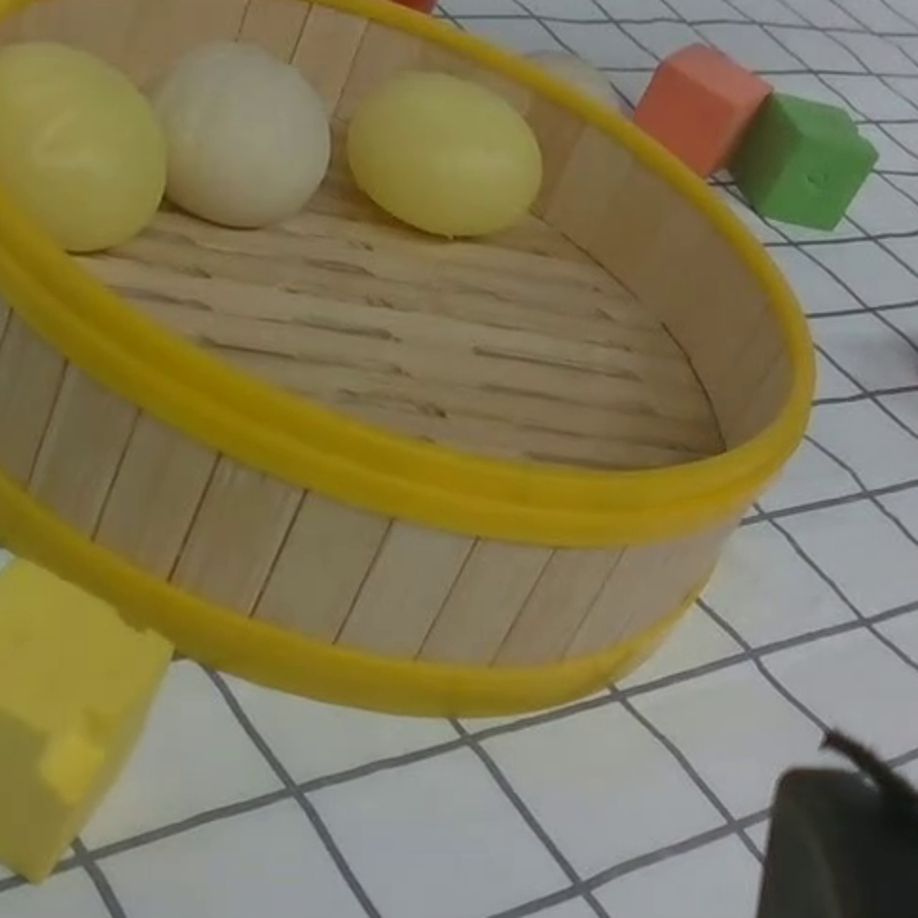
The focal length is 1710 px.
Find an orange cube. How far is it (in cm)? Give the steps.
Location: (704, 95)
Edge pixels: (655, 76), (741, 134)
Size in pixels = sqrt((741 - 655)**2 + (134 - 76)**2) = 104 px
Actual size ~ 3.8 cm
Depth = focal length * actual size / size in pixels = 1710 * 3.8 / 104 = 62.5 cm
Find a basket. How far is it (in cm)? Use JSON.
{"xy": [393, 450], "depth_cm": 31.7}
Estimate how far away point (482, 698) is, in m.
0.36
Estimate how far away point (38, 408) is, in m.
0.34
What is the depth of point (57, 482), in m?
0.35
